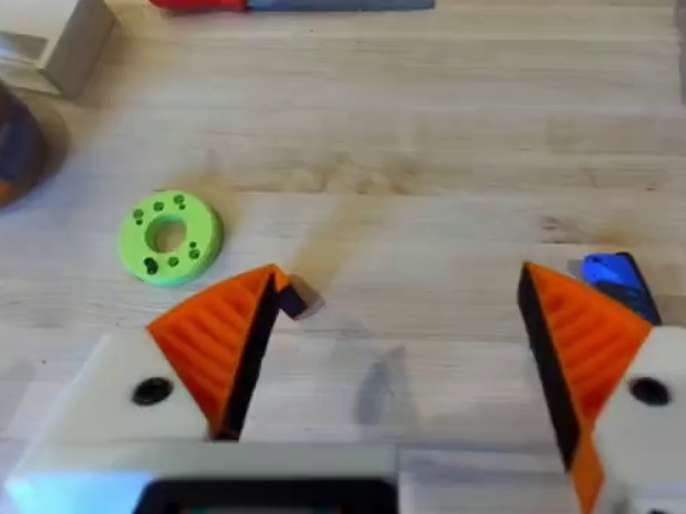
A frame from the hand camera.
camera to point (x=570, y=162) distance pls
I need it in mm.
486 mm
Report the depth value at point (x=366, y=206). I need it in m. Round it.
0.50 m
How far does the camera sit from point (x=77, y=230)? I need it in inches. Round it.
21 in
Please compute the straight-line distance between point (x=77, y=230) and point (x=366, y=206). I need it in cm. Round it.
28 cm
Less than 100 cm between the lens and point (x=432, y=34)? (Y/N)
Y
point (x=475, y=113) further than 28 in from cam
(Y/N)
N
